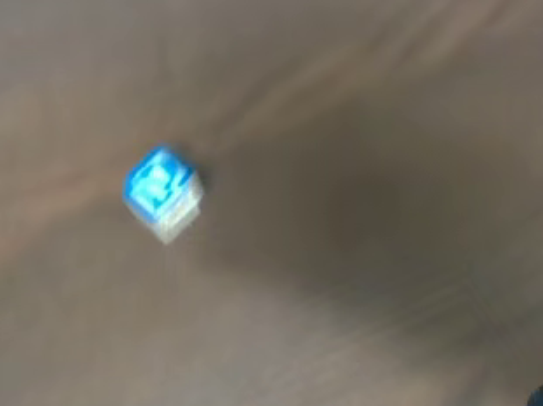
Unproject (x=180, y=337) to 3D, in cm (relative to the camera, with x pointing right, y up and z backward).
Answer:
(-5.0, -7.4, -30.6)

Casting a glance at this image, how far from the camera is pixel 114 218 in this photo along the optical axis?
340mm

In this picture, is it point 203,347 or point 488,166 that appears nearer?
point 203,347

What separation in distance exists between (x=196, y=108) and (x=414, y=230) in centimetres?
15.7

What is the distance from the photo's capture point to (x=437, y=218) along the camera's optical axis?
1.060ft

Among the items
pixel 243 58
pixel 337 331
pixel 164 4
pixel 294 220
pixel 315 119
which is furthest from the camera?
pixel 164 4

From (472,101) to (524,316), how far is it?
13.3 cm

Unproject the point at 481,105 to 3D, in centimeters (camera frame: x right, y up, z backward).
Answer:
(12.6, 5.9, -35.1)

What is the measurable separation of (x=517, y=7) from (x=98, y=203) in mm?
296

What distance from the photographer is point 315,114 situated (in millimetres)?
359

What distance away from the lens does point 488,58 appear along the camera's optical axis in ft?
1.199

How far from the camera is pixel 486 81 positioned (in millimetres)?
358

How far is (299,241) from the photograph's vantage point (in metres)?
0.324

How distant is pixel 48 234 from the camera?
0.339 metres

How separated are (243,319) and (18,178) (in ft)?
0.577

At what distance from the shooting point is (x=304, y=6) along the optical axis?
0.396m

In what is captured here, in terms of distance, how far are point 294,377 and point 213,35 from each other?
0.768 ft

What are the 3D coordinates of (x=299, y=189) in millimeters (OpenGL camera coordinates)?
(16, 8, -338)

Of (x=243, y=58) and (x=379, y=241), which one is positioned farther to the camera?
(x=243, y=58)

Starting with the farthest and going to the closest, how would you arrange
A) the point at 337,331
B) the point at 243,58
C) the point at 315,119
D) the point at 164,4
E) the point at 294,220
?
the point at 164,4
the point at 243,58
the point at 315,119
the point at 294,220
the point at 337,331

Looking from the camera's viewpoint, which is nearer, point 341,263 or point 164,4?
point 341,263

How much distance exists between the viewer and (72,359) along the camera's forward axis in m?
0.305

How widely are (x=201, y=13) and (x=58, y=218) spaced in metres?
0.176
